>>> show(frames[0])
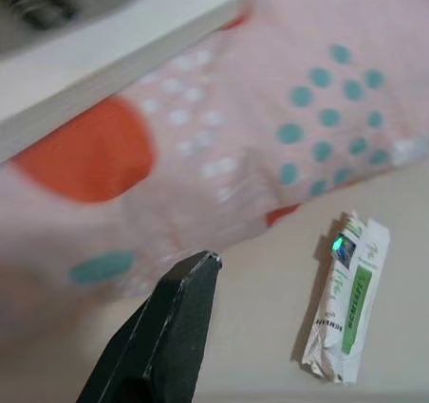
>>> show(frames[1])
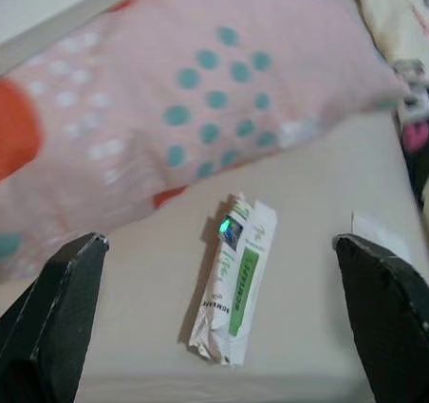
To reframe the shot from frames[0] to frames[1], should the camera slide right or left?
Right.
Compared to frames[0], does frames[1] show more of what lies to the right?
Yes.
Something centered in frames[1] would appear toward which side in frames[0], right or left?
Right.
